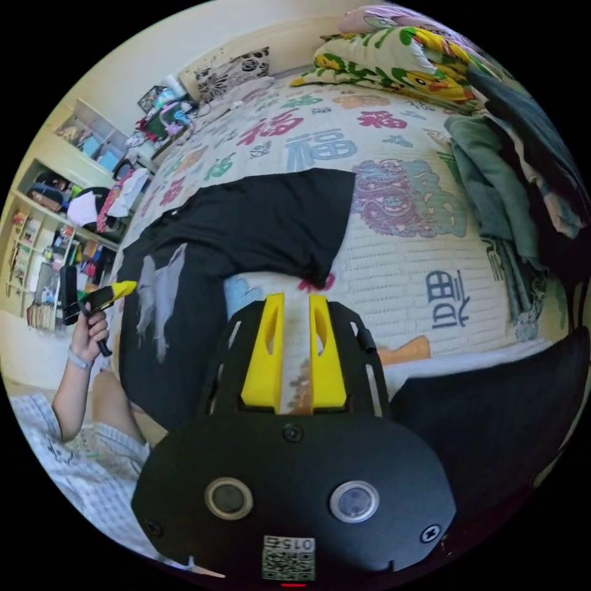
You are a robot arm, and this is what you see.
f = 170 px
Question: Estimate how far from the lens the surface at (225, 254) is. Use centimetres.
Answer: 29.2 cm.

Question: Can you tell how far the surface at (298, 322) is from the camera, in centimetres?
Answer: 22.7 cm.

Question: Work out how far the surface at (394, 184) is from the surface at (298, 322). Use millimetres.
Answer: 275 mm.

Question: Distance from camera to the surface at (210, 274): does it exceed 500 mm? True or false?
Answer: False.

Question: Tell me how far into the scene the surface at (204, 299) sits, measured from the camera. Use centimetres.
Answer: 28.6 cm.

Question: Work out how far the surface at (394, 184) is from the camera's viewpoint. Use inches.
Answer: 8.8 in.

